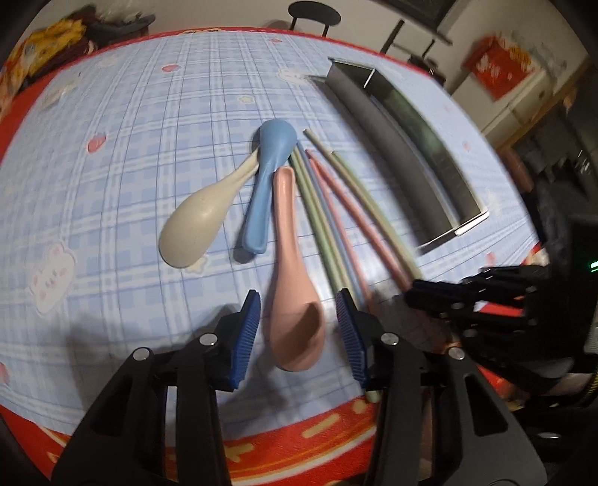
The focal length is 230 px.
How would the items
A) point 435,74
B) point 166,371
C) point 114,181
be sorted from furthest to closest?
1. point 435,74
2. point 114,181
3. point 166,371

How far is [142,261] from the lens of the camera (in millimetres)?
133

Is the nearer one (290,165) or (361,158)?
(290,165)

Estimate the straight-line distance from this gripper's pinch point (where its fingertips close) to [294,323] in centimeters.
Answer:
1.6

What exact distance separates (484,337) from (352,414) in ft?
0.351

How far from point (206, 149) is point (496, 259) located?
1.337 feet

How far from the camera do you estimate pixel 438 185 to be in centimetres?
25.9

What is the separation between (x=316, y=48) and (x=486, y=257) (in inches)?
19.26

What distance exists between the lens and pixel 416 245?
20.8cm

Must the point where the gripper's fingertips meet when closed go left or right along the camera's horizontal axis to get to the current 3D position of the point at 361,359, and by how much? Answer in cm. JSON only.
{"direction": "right", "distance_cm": 2.1}

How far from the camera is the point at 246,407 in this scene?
11.7cm

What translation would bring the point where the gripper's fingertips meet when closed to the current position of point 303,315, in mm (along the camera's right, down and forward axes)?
(3, 11, 5)

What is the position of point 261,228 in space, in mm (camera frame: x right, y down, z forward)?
(-26, -8, 156)

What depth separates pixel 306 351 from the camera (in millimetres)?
131

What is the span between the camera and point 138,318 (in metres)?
0.118

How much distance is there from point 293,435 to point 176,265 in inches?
5.63

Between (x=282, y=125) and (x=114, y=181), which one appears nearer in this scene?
(x=114, y=181)

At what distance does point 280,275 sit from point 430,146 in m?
0.265

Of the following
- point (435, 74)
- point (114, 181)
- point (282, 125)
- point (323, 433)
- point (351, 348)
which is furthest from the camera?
point (435, 74)

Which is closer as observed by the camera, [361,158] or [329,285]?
[329,285]

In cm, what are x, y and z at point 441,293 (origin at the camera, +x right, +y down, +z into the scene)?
(10.9, 4.1, 14.9)

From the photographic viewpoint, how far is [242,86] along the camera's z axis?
23.2 cm

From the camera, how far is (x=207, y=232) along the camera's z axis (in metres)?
0.144

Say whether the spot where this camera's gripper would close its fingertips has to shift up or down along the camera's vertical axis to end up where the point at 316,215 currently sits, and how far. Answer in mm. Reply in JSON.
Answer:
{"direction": "up", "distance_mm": 54}

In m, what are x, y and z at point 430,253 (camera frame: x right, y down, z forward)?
(0.135, 0.014, 0.210)

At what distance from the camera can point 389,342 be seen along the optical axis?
2.84 inches

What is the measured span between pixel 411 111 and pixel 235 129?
24.2 centimetres
